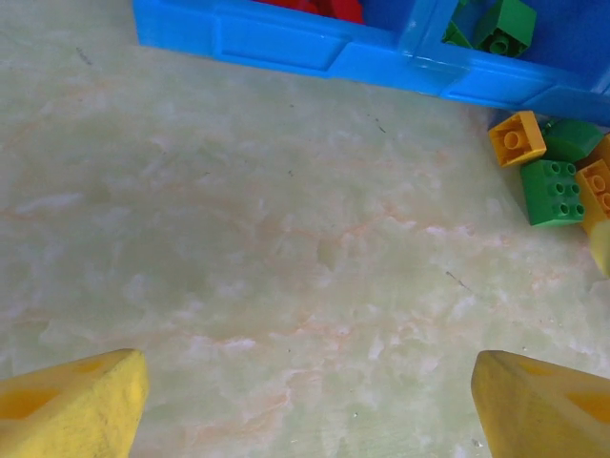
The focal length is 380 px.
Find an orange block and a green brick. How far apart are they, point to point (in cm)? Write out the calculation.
Orange block: at (518, 142), depth ≈ 27.7 cm
Green brick: at (551, 190), depth ≈ 27.5 cm
Gap in the image plane ≈ 4.3 cm
Depth gap = 27.7 − 27.5 = 0.2 cm
Straight-line distance = √(gap in the image plane² + depth gap²) = √(4.3² + 0.2²) = 4.3 cm
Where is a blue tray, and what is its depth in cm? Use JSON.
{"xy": [559, 78], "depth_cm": 25.4}
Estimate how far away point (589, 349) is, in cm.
27.8
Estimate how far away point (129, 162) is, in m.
0.211
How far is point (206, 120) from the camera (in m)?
0.230
